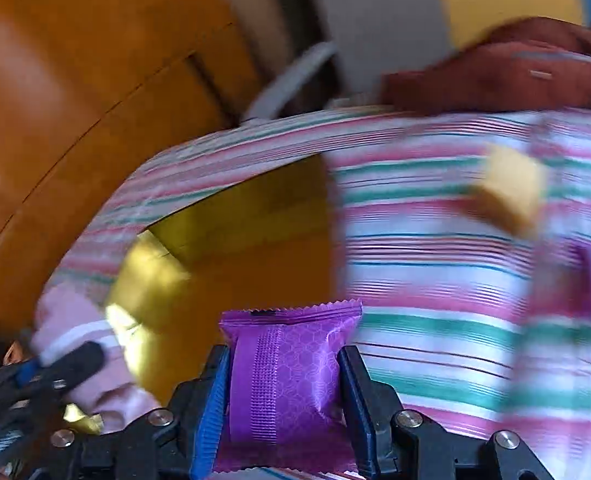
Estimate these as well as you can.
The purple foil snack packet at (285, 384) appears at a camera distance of 10 centimeters.
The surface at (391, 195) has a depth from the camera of 32 centimeters.
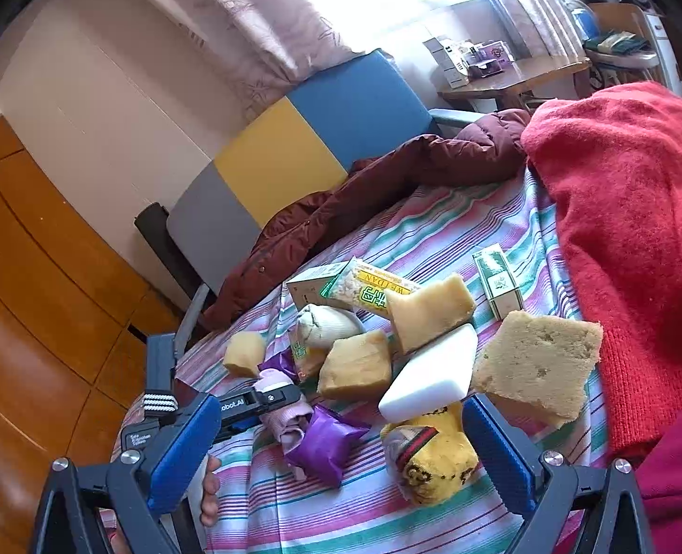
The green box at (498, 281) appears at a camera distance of 23 centimeters.
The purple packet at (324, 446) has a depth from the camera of 21 centimeters.
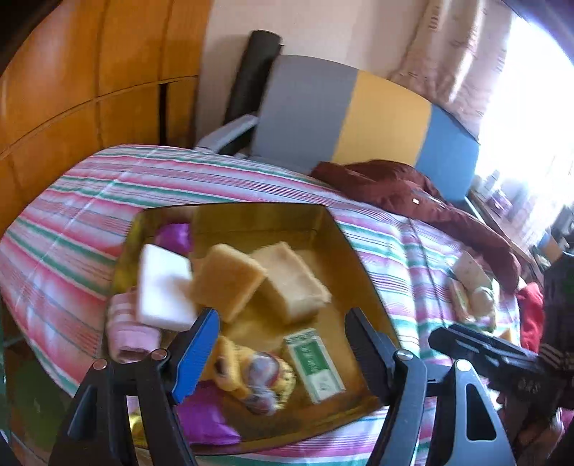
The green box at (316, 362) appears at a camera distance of 18 centimeters.
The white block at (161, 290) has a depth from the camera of 18 centimeters.
